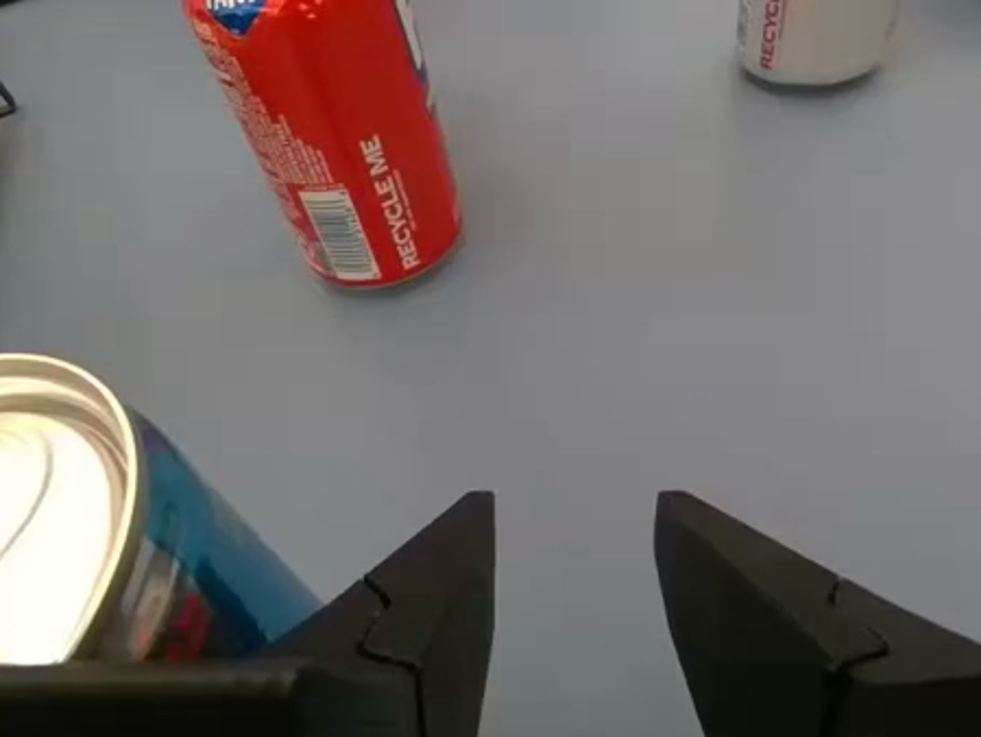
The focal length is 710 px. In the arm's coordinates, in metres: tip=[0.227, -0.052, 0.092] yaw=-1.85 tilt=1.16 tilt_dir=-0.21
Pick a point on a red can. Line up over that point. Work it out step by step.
Red can: at (315, 57)
Where the gripper would land: (607, 721)
Gap right in the image ≈ -0.060 m
Gap up in the image ≈ 0.141 m
Image right, in the arm's axes = (cos(yaw), sin(yaw)) = (cos(-1.85), sin(-1.85)) = (-0.276, -0.961)
Image up, in the arm's axes = (-sin(yaw), cos(yaw)) = (0.961, -0.276)
Move = gap right × image right + gap up × image up = -0.060 × (-0.276, -0.961) + 0.141 × (0.961, -0.276) = (0.152, 0.019) m
New position = tip + move = (0.227, -0.052) + (0.152, 0.019) = (0.379, -0.033) m
Distance to move = √(0.152² + 0.019²) = 0.153 m
Lined up before moving (within 0.02 m)? 0.153 ≥ 0.02, so no
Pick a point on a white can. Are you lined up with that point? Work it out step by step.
White can: at (814, 42)
Where the gripper would land: (607, 721)
Gap right in the image ≈ 0.111 m
Gap up in the image ≈ 0.239 m
Image right, in the arm's axes = (cos(yaw), sin(yaw)) = (cos(-1.85), sin(-1.85)) = (-0.276, -0.961)
Image up, in the arm's axes = (-sin(yaw), cos(yaw)) = (0.961, -0.276)
Move = gap right × image right + gap up × image up = 0.111 × (-0.276, -0.961) + 0.239 × (0.961, -0.276) = (0.199, -0.173) m
New position = tip + move = (0.227, -0.052) + (0.199, -0.173) = (0.426, -0.225) m
Distance to move = √(0.199² + (-0.173)²) = 0.264 m
Lined up (within 0.02 m)? 0.264 ≥ 0.02, so no
